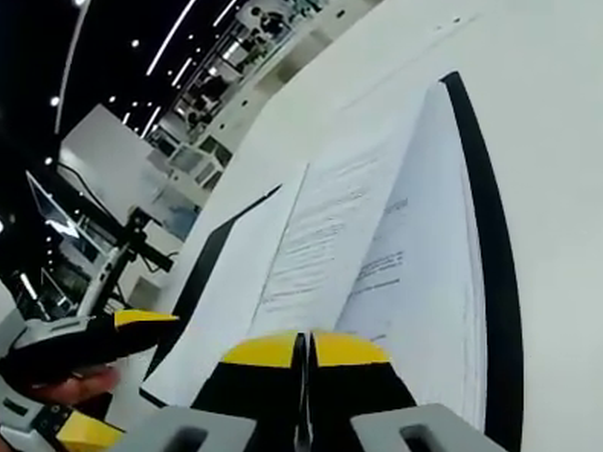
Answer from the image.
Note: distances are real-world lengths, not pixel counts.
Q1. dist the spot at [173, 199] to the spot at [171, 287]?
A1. About 4011 mm.

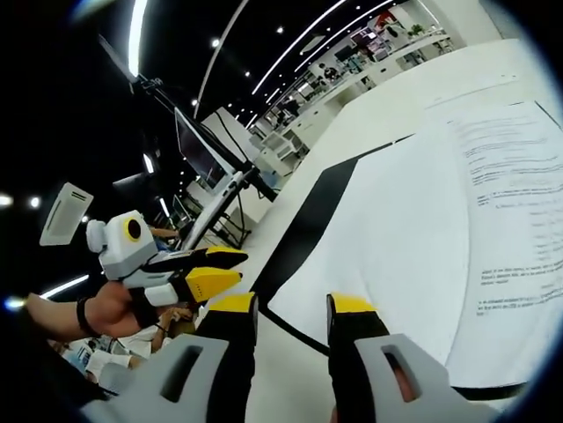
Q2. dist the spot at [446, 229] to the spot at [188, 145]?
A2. About 608 mm.

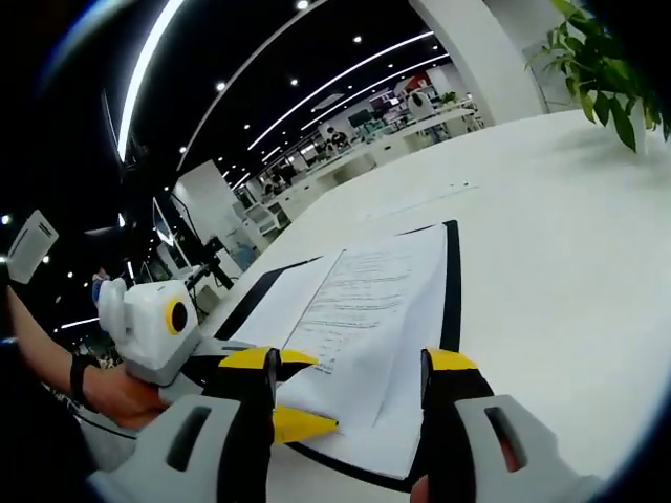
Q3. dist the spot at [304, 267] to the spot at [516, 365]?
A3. About 399 mm.

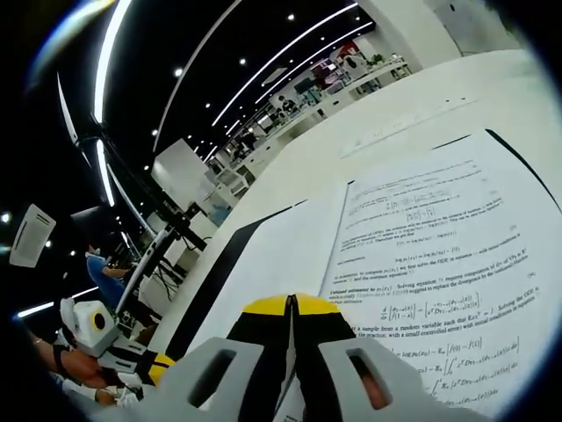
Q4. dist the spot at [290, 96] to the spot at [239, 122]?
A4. About 1770 mm.

